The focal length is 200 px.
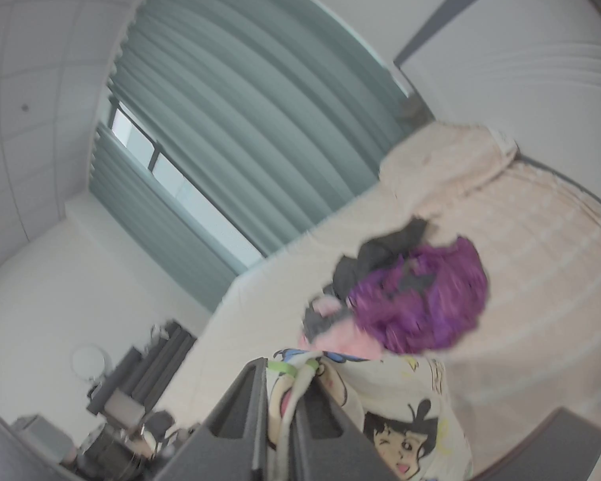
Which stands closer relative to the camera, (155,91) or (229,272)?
(155,91)

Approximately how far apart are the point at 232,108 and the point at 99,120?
1.913m

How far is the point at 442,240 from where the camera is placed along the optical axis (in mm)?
501

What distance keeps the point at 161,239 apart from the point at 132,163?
1.013m

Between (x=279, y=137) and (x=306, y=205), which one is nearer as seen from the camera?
(x=279, y=137)

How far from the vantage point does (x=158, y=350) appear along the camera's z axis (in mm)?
2020

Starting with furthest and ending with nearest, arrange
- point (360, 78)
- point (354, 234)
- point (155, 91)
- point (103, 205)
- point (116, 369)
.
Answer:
point (103, 205) → point (116, 369) → point (155, 91) → point (360, 78) → point (354, 234)

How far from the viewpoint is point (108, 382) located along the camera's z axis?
135.8 cm

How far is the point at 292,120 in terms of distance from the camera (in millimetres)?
1348

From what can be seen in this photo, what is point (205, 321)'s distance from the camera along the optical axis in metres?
2.755

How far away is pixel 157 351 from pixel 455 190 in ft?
10.244

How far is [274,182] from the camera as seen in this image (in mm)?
1621

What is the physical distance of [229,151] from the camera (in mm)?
1544

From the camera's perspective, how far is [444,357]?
0.291 m

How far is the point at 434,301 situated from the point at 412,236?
22.4 centimetres

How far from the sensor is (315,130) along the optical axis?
136.1cm

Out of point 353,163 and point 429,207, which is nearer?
point 429,207

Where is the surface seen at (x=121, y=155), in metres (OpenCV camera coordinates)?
(-2.012, -1.031, 1.724)

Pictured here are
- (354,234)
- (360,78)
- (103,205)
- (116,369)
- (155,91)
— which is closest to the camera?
(354,234)

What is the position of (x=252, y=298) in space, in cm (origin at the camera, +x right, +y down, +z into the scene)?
(-29.0, 35.8, 120.2)

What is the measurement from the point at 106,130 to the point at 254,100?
197.9 centimetres

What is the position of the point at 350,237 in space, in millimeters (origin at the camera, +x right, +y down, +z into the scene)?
(222, -16, 903)

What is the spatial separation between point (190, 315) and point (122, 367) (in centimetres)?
120.4
